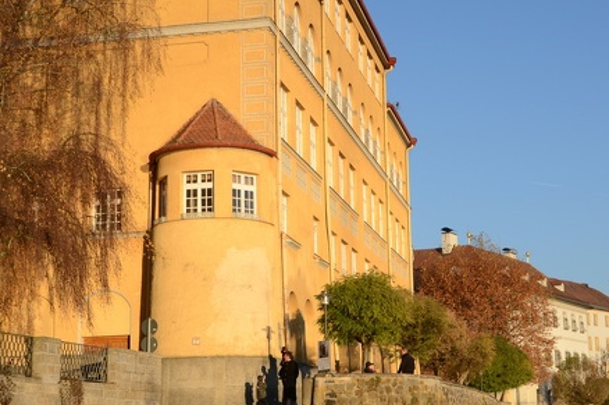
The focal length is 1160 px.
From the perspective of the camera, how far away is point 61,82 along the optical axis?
23.1 meters

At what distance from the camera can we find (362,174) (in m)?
51.1

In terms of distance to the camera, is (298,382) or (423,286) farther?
(423,286)

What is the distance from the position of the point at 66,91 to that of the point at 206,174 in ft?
33.8

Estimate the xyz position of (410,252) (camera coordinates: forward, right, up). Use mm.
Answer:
(64588, 5937, -2790)

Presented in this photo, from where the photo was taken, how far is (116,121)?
3355cm

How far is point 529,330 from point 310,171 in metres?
30.4

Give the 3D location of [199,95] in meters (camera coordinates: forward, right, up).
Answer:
(35.12, -3.18, 3.25)

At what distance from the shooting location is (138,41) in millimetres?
30341

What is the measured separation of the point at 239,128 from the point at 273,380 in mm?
7445

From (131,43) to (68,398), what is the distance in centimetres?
851

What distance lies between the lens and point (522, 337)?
2608 inches

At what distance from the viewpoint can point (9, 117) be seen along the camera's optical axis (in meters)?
22.4

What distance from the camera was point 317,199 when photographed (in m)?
40.9

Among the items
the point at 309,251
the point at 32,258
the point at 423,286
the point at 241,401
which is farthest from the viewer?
the point at 423,286

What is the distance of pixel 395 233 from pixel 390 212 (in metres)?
2.65

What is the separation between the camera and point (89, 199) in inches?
894

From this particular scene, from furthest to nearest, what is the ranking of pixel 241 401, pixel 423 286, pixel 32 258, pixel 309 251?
pixel 423 286, pixel 309 251, pixel 241 401, pixel 32 258

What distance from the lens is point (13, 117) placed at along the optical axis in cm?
2249

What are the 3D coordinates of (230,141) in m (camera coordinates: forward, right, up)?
(33.32, -2.13, 1.76)

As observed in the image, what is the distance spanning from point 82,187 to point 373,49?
35.0m

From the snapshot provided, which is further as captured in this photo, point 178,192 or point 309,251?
point 309,251

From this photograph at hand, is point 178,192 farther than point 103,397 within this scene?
Yes
